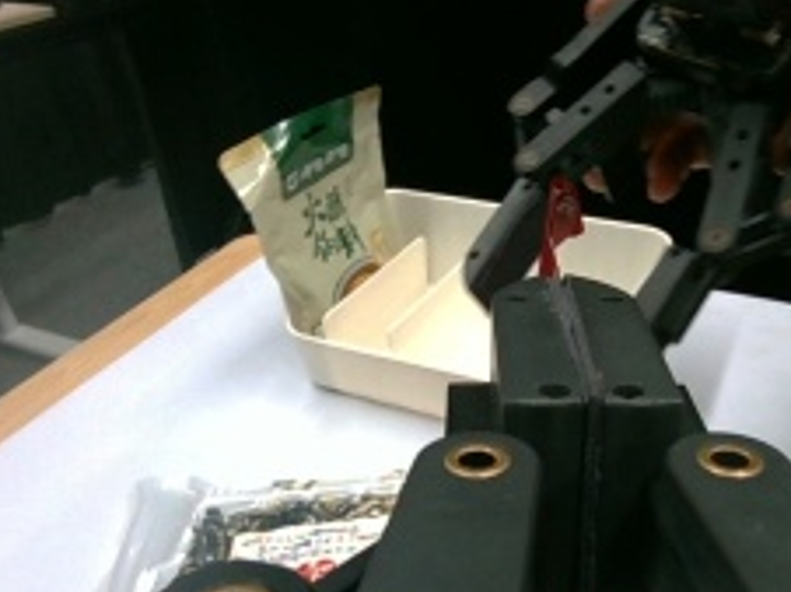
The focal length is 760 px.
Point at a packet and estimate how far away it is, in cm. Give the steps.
Location: (302, 173)
Endpoints: (294, 115), (367, 275)
Size in pixels = sqrt((367 - 294)^2 + (275 - 115)^2) = 176 px
Actual size: about 12.2 cm
Distance from the camera = focal length * actual size / size in pixels = 760 * 12.2 / 176 = 52.7 cm
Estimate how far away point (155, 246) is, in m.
2.243
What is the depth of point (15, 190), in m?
2.330
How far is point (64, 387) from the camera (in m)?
0.567
